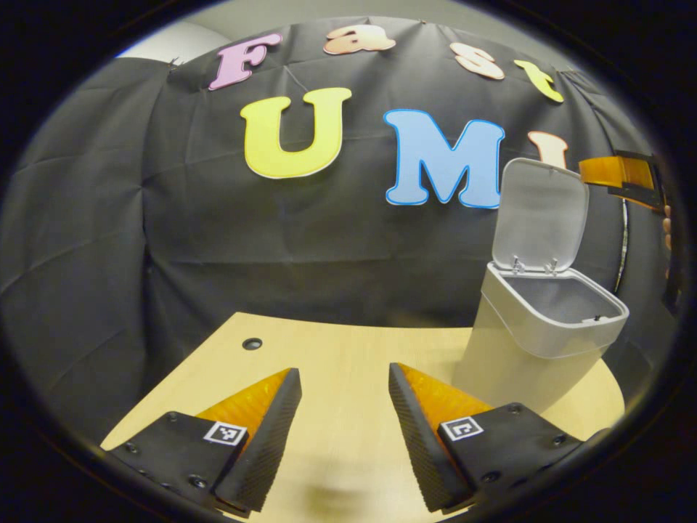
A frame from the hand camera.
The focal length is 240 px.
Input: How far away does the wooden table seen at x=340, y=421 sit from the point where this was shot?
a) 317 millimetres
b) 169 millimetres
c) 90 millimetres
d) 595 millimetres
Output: a
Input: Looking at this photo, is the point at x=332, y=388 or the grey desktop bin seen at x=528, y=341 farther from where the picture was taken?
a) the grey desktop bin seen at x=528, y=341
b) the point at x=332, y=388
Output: b
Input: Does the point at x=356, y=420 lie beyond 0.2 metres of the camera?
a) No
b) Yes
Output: b
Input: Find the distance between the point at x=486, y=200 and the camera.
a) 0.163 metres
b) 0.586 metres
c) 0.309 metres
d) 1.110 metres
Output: b
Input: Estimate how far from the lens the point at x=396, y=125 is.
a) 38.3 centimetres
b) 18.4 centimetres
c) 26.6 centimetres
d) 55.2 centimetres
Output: d
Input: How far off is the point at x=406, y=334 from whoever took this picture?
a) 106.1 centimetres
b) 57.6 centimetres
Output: b
